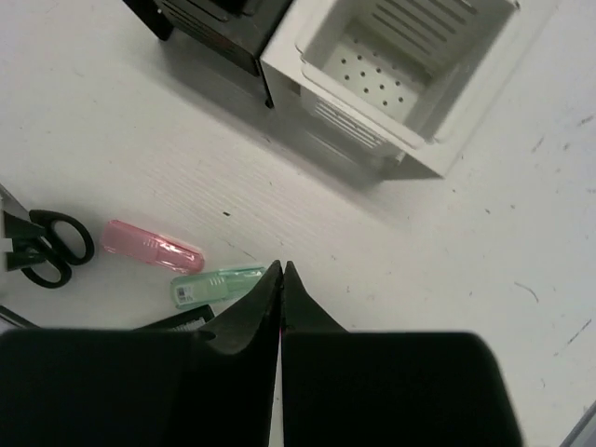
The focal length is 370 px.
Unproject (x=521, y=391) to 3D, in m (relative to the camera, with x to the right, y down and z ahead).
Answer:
(0.205, 0.149, 0.332)

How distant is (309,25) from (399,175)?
12.7 centimetres

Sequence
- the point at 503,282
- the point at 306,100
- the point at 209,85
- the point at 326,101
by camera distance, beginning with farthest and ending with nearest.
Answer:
the point at 503,282 > the point at 209,85 > the point at 306,100 > the point at 326,101

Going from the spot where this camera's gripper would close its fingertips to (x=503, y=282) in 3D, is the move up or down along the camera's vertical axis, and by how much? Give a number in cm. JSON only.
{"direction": "down", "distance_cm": 3.1}

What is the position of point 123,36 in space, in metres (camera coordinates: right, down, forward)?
(-0.141, -0.155, 0.290)

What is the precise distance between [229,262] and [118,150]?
13.1 centimetres

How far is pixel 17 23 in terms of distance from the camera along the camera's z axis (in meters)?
0.29

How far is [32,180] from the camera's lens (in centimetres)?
30.4

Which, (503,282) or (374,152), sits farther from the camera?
(503,282)

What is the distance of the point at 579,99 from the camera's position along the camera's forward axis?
30.1 cm

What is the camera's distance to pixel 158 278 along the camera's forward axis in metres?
0.32

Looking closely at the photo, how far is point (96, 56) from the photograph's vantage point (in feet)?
0.96

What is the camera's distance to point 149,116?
0.30 meters

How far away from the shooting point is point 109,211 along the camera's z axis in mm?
308

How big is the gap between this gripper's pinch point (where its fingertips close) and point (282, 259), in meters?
0.17

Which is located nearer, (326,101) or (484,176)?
(326,101)

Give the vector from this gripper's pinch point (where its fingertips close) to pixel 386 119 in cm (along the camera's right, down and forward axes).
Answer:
(4.9, -6.9, 2.5)

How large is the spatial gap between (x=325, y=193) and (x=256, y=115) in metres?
0.09

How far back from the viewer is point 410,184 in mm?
308

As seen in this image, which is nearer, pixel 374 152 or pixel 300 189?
pixel 374 152

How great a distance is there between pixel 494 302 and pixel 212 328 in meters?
0.31

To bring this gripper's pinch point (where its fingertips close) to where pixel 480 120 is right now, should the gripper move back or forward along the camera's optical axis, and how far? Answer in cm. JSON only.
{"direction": "forward", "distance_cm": 2.7}

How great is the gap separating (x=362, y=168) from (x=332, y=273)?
0.09 metres

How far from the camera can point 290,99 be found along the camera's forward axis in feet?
0.96

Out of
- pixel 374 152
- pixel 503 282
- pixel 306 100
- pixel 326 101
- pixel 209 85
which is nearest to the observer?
pixel 326 101

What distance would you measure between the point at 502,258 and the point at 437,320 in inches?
3.09

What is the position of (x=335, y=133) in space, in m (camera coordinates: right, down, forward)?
(0.031, -0.079, 0.302)
